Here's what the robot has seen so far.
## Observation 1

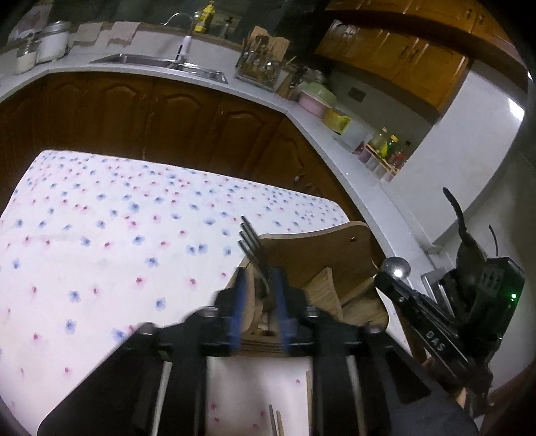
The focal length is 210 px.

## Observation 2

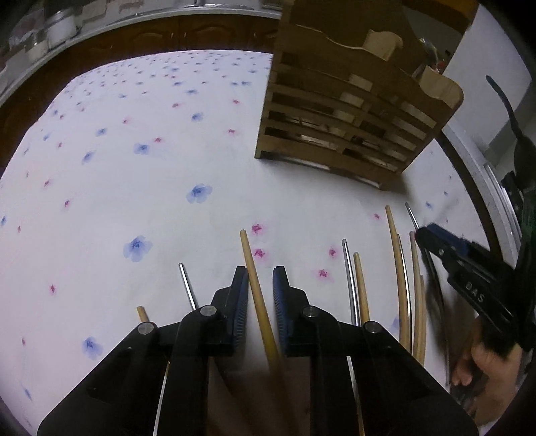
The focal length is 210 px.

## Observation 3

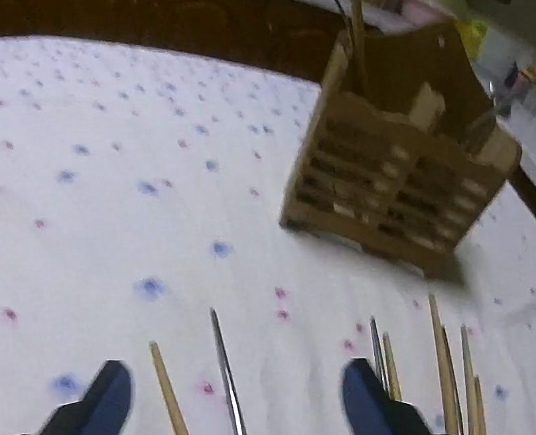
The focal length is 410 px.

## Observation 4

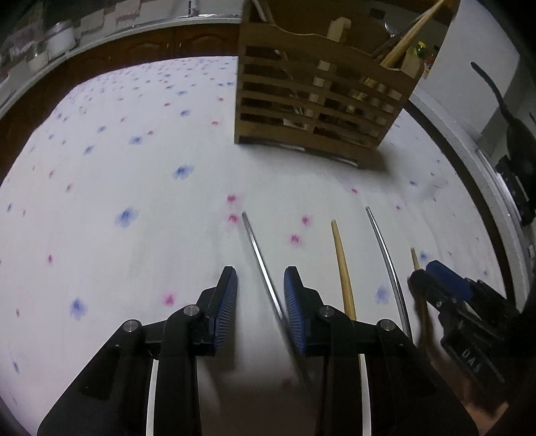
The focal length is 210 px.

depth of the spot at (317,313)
approximately 7.5 cm
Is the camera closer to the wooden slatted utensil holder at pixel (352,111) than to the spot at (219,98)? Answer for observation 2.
yes
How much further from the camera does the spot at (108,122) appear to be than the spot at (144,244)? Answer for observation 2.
approximately 4.7 cm
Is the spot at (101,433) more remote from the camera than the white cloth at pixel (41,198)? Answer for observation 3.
no
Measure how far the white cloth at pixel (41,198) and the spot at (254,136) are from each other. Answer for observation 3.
approximately 21.9 cm
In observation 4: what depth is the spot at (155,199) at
approximately 14.4 cm
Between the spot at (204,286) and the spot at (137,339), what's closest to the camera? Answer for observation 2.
the spot at (137,339)
